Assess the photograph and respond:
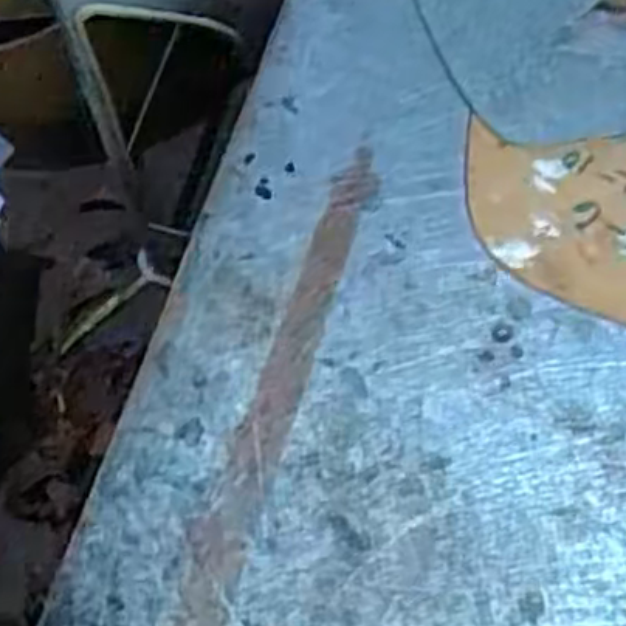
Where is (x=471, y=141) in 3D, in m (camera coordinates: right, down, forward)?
(0.064, -0.069, 0.417)

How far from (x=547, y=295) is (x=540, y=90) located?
0.086 meters

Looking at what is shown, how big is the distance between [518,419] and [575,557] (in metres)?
0.051

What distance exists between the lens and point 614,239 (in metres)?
0.401

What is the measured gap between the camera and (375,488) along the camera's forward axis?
14.90 inches

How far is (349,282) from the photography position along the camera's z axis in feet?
1.325

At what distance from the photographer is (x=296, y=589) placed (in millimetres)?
370

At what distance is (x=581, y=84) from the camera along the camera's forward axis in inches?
16.46

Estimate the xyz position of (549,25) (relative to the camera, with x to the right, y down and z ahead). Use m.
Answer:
(0.097, -0.118, 0.425)

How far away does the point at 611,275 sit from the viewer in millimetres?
397

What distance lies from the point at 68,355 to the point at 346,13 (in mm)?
1019

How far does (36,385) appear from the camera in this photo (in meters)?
1.383

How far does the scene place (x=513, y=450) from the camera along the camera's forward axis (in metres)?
0.379

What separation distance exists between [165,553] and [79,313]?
3.487ft

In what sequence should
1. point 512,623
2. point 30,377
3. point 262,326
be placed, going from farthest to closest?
point 30,377
point 262,326
point 512,623

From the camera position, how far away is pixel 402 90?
42.8 centimetres

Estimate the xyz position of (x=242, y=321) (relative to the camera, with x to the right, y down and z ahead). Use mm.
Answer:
(-27, 3, 403)

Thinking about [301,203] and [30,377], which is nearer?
[301,203]

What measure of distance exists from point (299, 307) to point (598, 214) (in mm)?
122

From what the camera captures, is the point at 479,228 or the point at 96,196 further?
the point at 96,196

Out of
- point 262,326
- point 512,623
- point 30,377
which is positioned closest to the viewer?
point 512,623
